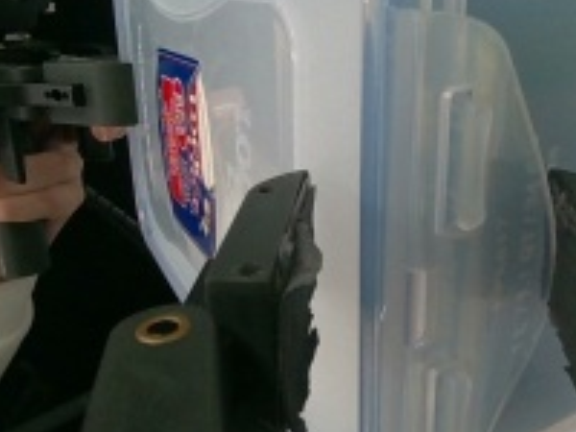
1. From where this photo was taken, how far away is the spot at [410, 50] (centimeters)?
About 7.2 centimeters.
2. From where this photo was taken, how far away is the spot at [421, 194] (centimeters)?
About 7.7 centimeters.
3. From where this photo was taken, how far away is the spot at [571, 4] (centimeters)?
About 8.7 centimeters.
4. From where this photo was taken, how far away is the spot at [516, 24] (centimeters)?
About 8.4 centimeters.
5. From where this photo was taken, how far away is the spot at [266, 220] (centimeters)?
About 8.5 centimeters.
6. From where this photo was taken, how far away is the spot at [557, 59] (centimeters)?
About 8.9 centimeters.
